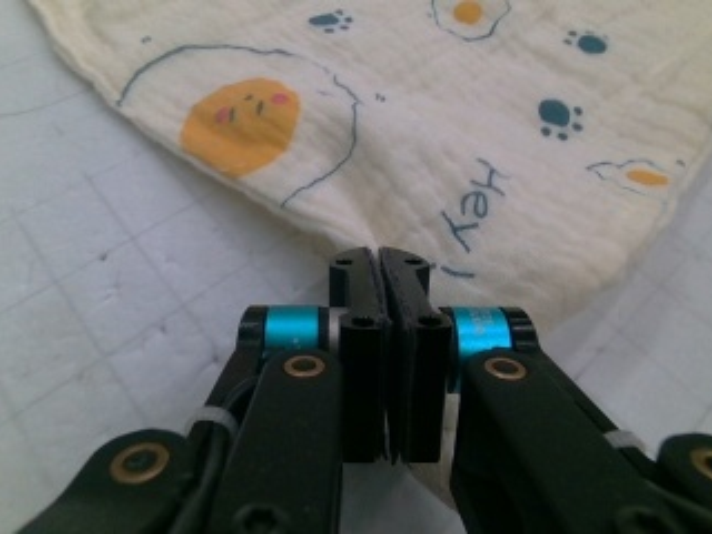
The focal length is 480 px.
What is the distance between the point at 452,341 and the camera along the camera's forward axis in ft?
0.261

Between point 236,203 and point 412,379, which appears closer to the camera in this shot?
point 412,379

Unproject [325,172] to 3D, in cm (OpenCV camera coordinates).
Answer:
(-0.8, -2.6, 13.3)

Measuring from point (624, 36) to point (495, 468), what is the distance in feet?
0.606

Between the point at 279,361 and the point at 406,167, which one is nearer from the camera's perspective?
the point at 279,361

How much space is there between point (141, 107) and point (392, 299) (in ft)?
0.339

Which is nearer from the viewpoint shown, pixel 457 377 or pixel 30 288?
pixel 457 377

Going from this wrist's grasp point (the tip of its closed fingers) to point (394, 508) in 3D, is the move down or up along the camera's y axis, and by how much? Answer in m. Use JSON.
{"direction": "down", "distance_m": 0.038}

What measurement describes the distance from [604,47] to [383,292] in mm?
146

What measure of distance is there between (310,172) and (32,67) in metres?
0.096

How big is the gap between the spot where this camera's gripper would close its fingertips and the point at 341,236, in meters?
0.016

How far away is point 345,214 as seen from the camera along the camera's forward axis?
0.114m

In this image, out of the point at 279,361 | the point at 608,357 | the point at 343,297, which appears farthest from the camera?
the point at 608,357

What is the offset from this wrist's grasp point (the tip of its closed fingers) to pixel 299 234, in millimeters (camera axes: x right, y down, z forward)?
(-18, -14, 10)

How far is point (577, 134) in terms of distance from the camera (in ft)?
0.493

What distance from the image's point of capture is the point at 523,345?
81 millimetres

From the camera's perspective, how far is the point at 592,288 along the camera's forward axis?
0.125 m

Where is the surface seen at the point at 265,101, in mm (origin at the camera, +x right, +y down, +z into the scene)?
(-27, -50, 142)

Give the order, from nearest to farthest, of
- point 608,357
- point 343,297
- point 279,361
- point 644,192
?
point 279,361 < point 343,297 < point 608,357 < point 644,192

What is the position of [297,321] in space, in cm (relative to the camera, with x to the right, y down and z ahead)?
(-1.0, 0.9, 8.2)

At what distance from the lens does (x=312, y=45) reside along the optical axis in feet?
0.541

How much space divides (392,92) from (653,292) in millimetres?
94

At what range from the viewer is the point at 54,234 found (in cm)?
11.5

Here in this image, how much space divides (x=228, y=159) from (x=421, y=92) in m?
0.068

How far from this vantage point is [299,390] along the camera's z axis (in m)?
0.065

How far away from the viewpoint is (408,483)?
8.7 centimetres

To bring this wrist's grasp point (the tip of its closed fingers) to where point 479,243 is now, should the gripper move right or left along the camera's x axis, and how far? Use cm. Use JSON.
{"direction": "right", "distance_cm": 2.5}
